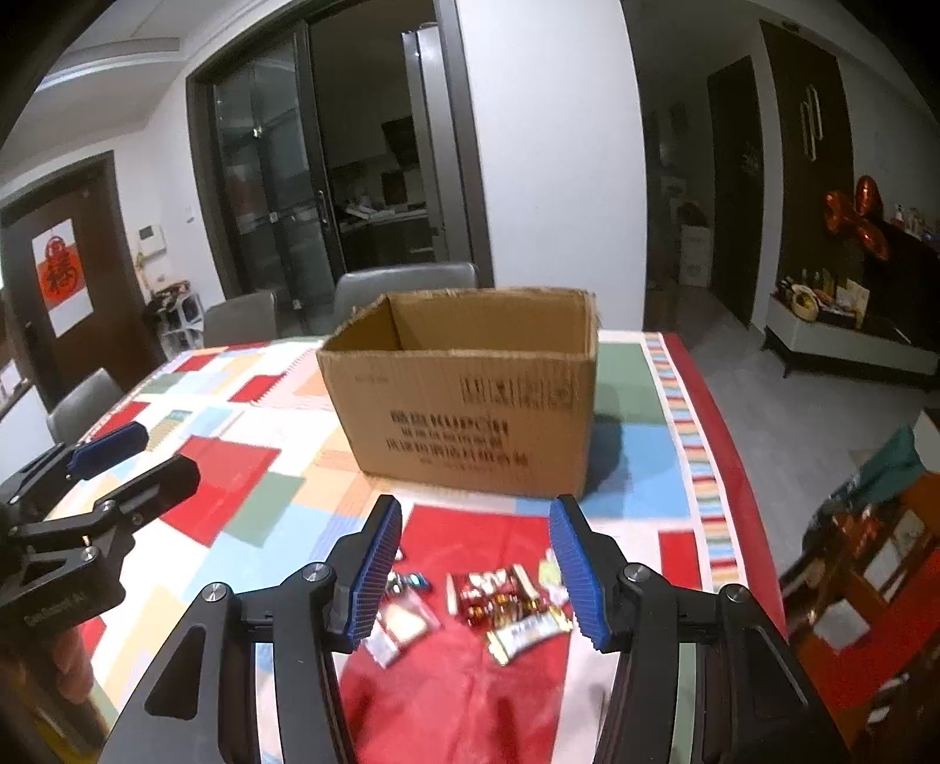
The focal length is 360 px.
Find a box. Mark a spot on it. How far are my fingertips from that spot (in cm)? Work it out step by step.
Where the fingertips would meet: at (478, 505), depth ≈ 12.9 cm
Box: at (458, 388), depth ≈ 26.8 cm
Ahead = object depth − fingertip depth = 26.8 − 12.9 = 13.9 cm
Right of the fingertips ≈ -1.3 cm
Down from the fingertips ≈ -4.9 cm
Straight-line distance = √(ahead² + right² + down²) = √(13.9² + (-1.3)² + (-4.9)²) = 14.8 cm
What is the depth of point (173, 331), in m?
1.637
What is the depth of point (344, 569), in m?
0.077
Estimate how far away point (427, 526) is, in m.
0.319
